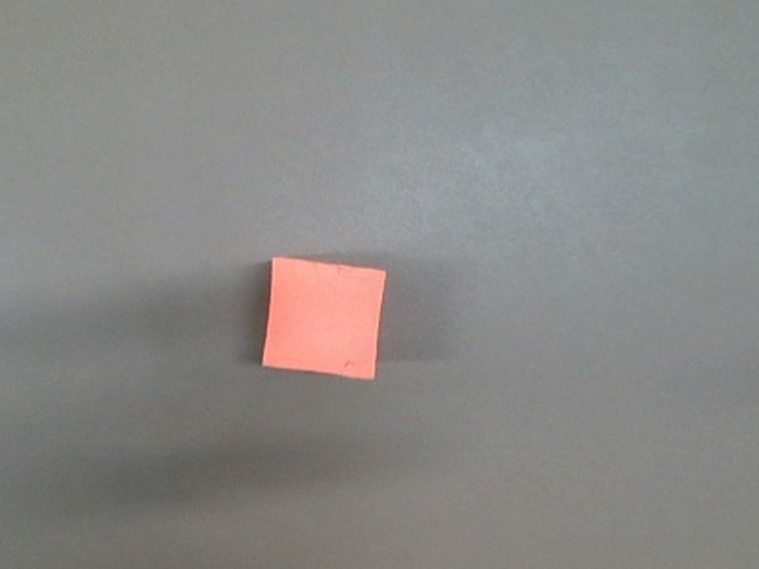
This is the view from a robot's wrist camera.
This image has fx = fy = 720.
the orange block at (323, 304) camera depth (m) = 0.403
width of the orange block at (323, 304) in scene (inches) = 2.4
